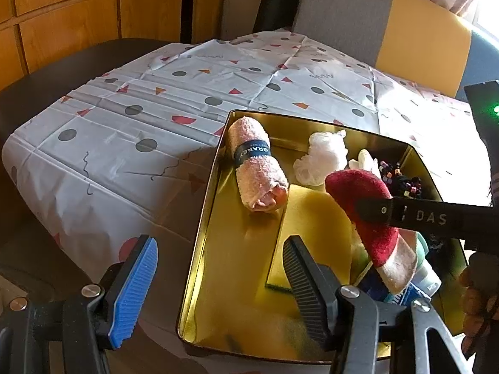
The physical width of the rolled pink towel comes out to 0.045 m.
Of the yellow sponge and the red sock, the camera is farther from the yellow sponge.
